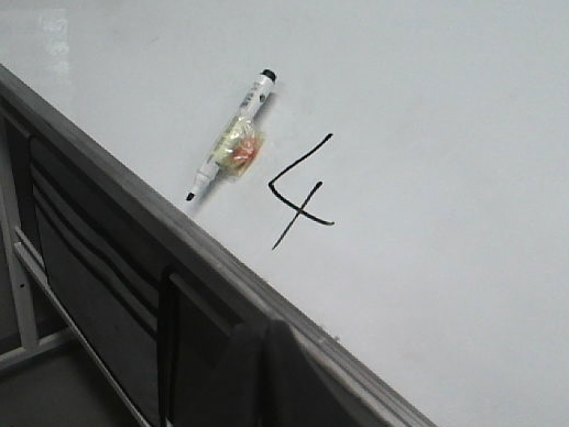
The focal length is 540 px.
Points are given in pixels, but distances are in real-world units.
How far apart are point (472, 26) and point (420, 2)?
5.4 centimetres

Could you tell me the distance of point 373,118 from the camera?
0.41 m

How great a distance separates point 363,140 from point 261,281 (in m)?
0.13

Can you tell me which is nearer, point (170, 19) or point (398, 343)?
point (398, 343)

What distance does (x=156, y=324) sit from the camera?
0.65 m

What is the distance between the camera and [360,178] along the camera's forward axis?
399 mm

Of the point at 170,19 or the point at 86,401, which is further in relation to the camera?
the point at 86,401

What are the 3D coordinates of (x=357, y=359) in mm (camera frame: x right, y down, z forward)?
(46, 93, 344)

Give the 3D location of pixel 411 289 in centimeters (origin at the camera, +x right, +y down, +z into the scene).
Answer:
(8.1, 4.9, 34.8)

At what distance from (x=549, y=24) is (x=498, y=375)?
0.24 m

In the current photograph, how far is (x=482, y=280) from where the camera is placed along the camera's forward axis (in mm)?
331

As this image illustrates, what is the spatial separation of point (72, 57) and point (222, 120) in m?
0.28

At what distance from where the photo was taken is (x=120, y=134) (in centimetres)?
55.1

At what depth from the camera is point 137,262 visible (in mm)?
639

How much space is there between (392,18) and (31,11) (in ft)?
1.81

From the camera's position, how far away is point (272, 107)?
469mm

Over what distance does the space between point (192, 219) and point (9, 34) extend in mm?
500

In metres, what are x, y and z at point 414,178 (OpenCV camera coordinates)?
(0.090, -0.024, 0.379)

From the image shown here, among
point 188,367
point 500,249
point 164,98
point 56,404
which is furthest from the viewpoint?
point 56,404

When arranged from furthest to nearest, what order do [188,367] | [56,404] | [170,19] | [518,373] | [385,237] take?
[56,404], [188,367], [170,19], [385,237], [518,373]

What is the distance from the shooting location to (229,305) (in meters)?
0.42

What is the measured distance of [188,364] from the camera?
0.64 m

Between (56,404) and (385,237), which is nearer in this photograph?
(385,237)
